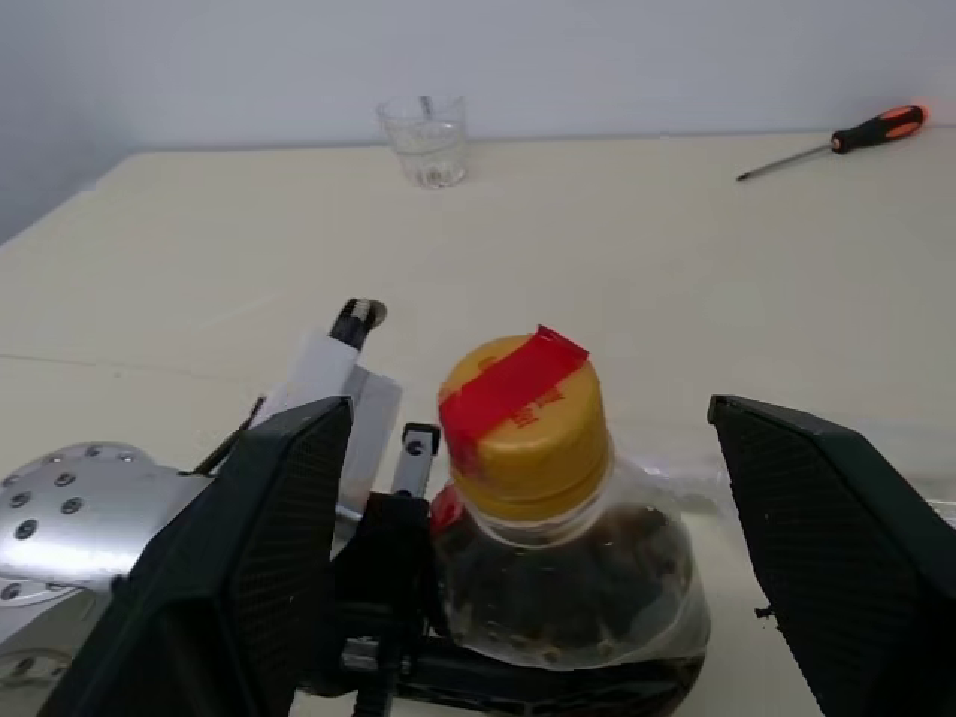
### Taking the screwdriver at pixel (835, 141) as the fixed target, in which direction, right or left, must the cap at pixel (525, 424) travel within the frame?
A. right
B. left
A

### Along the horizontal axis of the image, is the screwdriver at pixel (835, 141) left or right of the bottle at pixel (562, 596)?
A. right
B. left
A

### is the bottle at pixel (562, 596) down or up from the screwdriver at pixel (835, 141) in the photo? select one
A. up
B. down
B

